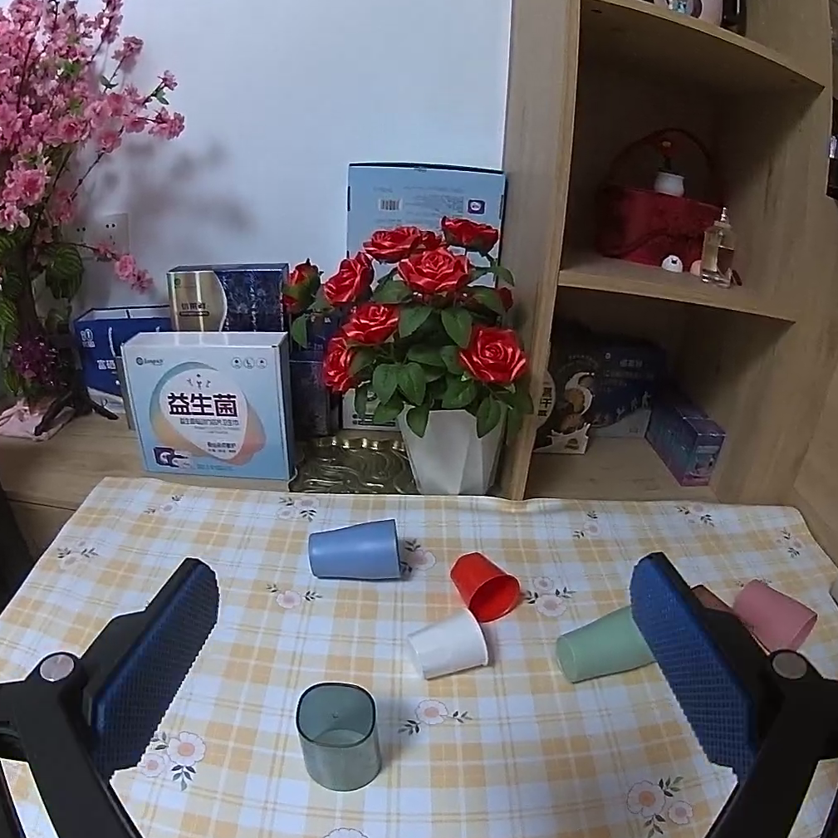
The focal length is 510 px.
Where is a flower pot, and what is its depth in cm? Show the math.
Pixel: (449, 462)
Endpoints: (407, 452), (498, 452)
Apparent size = 498 - 407 = 91 px
True size ≈ 13.4 cm
Depth = focal length · true size / apparent size = 510 · 13.4 / 91 = 75.1 cm
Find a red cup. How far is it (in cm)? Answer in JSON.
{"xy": [491, 593], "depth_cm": 56.9}
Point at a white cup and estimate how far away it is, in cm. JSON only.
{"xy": [449, 645], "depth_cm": 45.8}
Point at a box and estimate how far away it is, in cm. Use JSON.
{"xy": [209, 402], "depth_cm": 76.3}
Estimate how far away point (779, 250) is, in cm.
64.5
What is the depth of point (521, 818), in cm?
33.0
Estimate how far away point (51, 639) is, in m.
0.437
